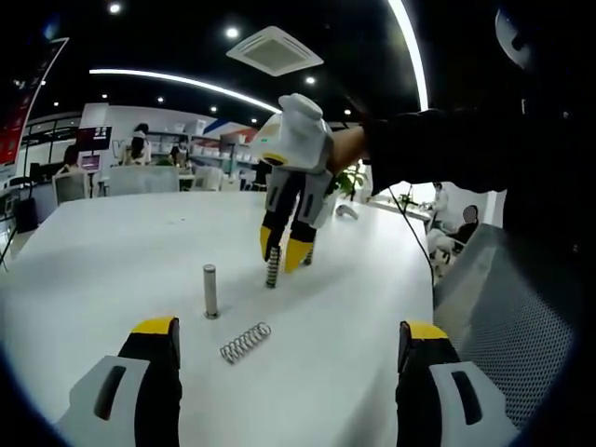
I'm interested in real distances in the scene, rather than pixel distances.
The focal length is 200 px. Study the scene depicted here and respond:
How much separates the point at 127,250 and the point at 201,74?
411.2 cm

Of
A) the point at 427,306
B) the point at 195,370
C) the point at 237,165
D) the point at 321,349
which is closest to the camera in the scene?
the point at 195,370

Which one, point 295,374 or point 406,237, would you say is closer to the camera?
point 295,374

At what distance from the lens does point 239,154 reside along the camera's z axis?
4450 millimetres

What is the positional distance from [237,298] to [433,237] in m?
3.51

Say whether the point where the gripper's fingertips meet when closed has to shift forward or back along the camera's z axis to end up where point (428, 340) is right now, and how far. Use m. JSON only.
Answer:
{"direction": "back", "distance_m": 0.043}

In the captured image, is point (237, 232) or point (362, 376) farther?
point (237, 232)

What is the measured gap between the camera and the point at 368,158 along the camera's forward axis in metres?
0.25

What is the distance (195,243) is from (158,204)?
448mm

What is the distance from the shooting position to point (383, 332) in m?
0.19

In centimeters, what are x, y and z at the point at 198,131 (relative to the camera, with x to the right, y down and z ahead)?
(-223.1, -229.9, 375.1)

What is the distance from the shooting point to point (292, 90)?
10.986 ft

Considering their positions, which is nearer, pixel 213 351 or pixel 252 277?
pixel 213 351

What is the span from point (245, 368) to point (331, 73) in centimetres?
378.3

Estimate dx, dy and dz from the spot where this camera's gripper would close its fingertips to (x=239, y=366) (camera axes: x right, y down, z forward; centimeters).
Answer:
(-4.8, 5.0, 1.2)

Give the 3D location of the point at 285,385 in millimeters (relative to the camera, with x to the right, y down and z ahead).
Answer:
(-8, 118, 118)

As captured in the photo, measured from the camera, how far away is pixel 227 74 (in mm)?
2701

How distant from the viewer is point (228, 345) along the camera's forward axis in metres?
0.14

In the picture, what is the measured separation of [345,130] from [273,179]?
0.12 meters

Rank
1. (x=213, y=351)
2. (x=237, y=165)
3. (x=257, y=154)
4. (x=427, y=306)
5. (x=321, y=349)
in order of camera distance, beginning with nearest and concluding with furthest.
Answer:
(x=213, y=351), (x=321, y=349), (x=257, y=154), (x=427, y=306), (x=237, y=165)

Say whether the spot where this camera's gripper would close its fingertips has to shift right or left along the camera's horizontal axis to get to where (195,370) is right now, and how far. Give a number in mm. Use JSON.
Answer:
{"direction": "left", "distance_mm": 82}

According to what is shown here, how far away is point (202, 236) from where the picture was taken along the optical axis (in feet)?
1.30

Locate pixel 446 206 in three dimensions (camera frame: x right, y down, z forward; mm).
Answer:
(2959, -493, 3027)

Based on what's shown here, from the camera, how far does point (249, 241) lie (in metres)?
0.41

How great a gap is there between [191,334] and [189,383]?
55mm

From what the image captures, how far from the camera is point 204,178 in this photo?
274.4 cm

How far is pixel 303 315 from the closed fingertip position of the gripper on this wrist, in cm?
10.1
